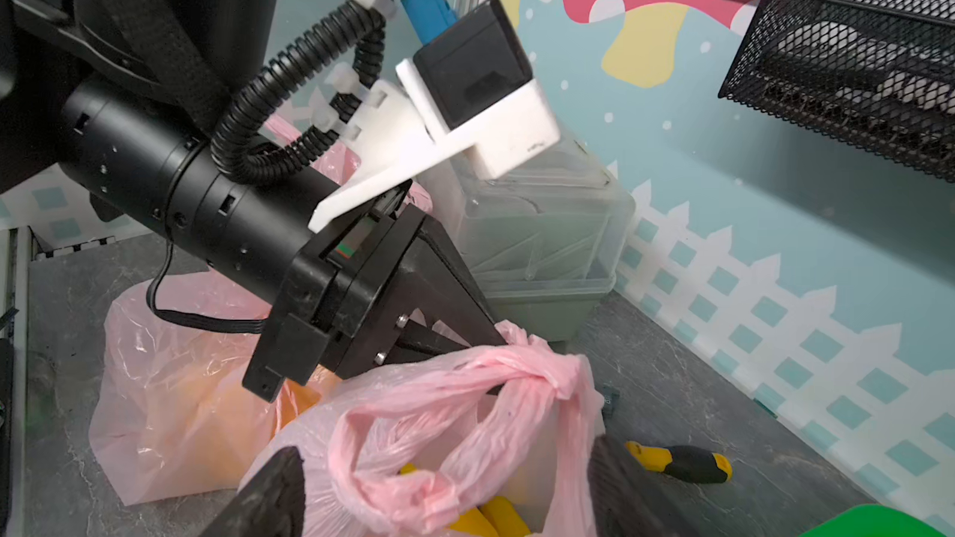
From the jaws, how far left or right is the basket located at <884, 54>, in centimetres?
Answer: right by 31.7 cm
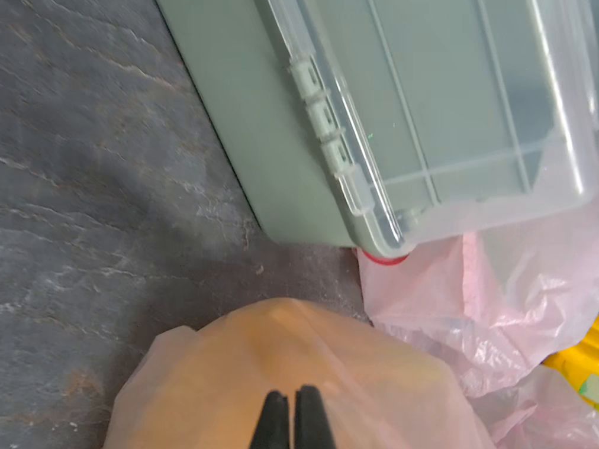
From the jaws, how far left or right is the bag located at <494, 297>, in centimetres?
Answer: right by 15.4 cm
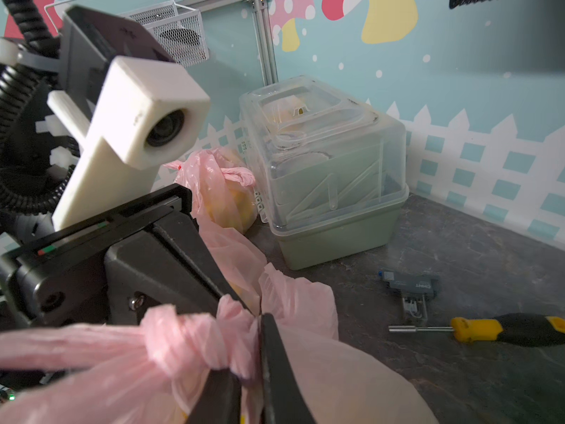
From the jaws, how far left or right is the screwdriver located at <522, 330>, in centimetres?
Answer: right by 31.7 cm
